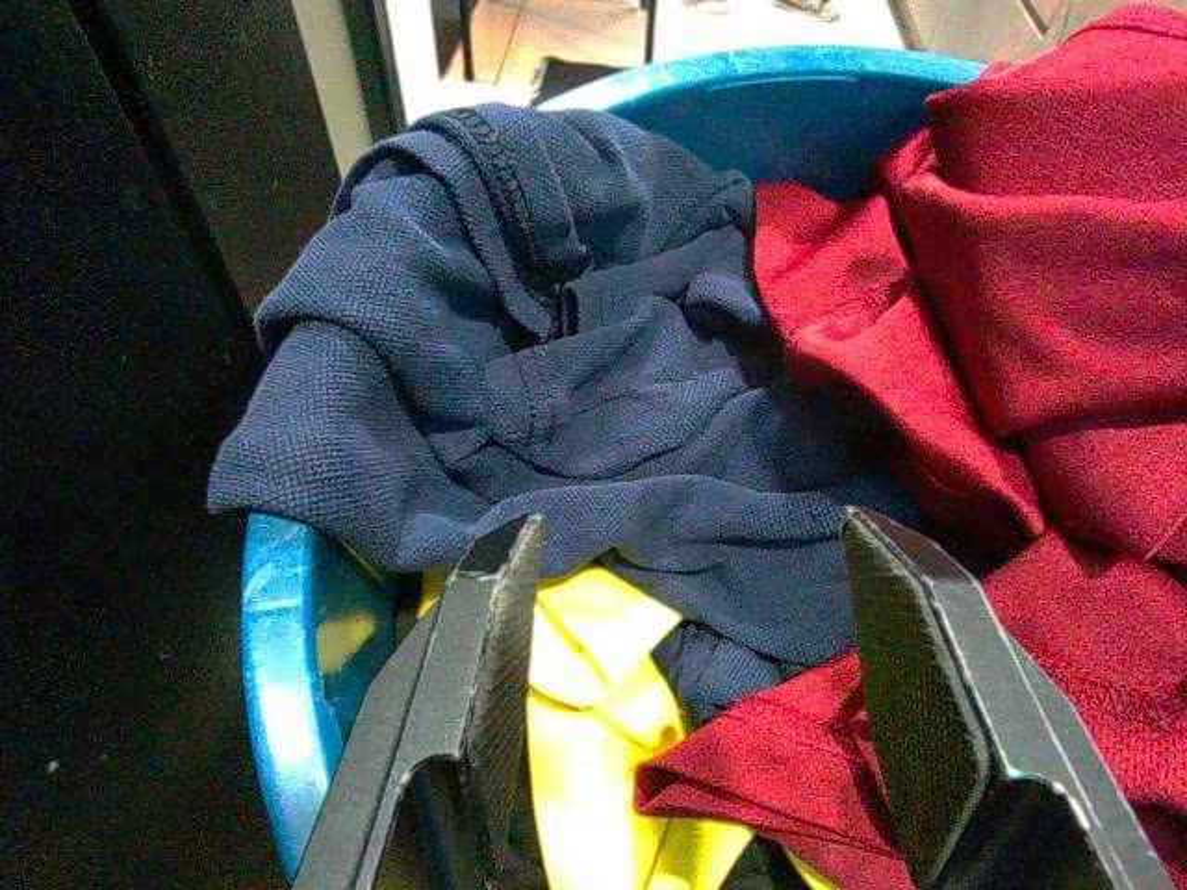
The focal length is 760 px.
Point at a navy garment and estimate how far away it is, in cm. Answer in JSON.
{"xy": [516, 329], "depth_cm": 21.4}
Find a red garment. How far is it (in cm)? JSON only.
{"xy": [1021, 351], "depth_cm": 16.6}
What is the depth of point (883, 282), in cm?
20.8
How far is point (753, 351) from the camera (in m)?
0.232
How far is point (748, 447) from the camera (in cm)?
21.9
